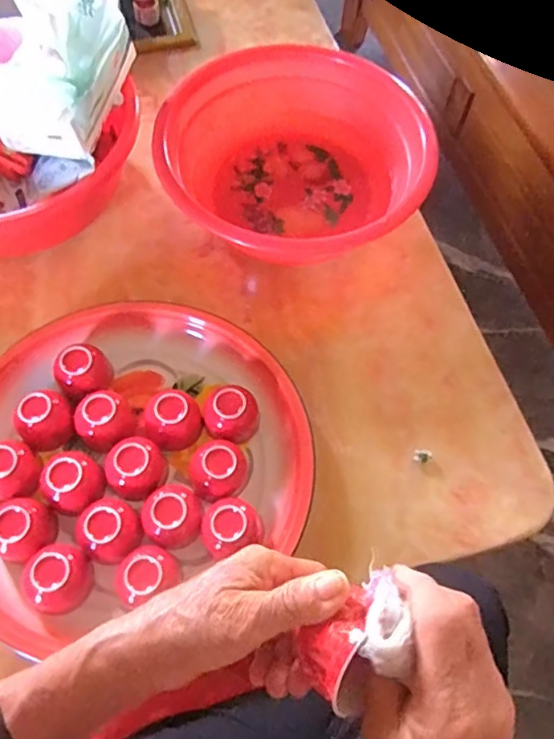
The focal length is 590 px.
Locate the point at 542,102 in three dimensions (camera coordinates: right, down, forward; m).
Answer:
(0.524, -0.528, 1.164)

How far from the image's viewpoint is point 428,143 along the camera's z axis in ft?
2.139

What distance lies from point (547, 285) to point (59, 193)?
1.008 meters

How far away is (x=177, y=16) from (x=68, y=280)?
489mm

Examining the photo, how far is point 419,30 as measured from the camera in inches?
54.33

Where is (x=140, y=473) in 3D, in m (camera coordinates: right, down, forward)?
(-0.125, 0.095, 0.539)

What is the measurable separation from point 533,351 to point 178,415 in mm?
969

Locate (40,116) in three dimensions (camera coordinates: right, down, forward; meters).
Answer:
(-0.234, -0.251, 0.583)

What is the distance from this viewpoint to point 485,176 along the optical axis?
1.359m

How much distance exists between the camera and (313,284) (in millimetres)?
674

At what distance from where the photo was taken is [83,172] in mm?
610

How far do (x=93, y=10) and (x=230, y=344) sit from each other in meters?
0.359

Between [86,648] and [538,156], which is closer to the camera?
[86,648]

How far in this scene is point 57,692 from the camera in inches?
11.35

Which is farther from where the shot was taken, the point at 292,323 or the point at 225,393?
the point at 292,323

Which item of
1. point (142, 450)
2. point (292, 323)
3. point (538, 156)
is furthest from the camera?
point (538, 156)

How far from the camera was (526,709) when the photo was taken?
100.9 centimetres

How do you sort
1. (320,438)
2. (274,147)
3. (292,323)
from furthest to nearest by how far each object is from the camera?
(274,147) > (292,323) > (320,438)

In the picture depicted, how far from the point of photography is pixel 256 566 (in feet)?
1.014

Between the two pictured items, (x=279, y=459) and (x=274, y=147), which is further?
(x=274, y=147)

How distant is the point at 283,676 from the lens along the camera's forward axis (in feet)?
1.036

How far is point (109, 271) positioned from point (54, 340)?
0.118 m

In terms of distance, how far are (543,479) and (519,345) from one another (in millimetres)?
759
